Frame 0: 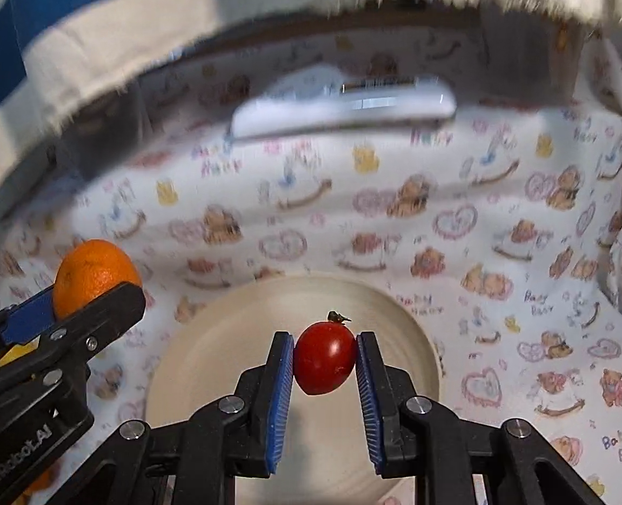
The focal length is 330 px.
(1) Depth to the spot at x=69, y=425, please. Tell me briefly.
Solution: It's 0.066 metres away.
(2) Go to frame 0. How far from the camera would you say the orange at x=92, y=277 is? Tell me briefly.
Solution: I'd estimate 0.125 metres.
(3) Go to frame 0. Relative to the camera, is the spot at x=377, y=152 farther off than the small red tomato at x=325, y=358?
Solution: yes
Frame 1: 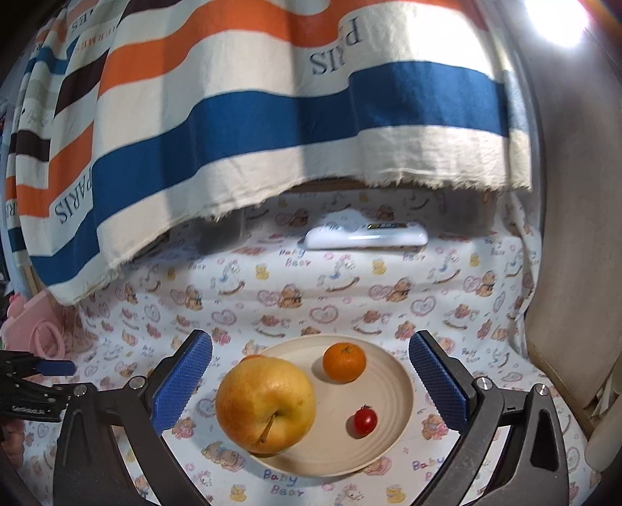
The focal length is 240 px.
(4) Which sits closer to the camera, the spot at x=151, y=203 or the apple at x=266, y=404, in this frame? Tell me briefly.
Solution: The apple at x=266, y=404 is in front.
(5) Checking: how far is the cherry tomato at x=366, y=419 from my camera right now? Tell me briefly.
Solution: Estimated at 0.180 metres.
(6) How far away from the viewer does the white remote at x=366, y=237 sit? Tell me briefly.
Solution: 0.252 metres.
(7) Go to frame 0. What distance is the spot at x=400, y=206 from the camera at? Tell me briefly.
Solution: Looks like 0.221 metres.
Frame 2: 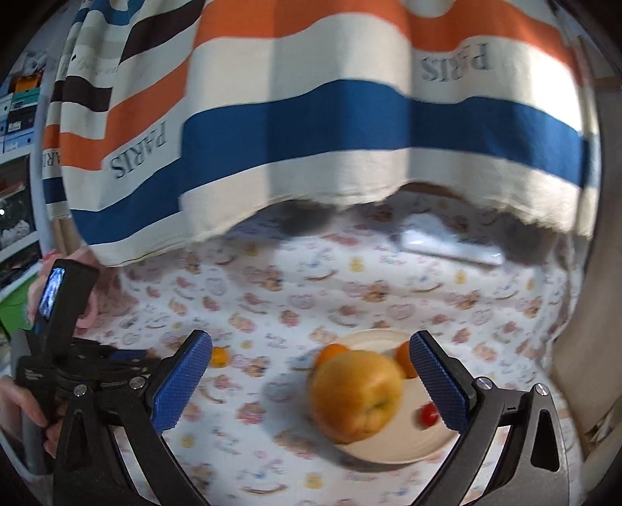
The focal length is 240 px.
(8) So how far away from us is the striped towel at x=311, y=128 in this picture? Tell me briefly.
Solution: I'd say 0.192 metres.
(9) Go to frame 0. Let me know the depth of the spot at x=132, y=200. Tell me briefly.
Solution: Roughly 0.211 metres from the viewpoint.
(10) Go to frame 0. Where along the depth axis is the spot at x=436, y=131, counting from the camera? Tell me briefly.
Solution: I'd say 0.183 metres.
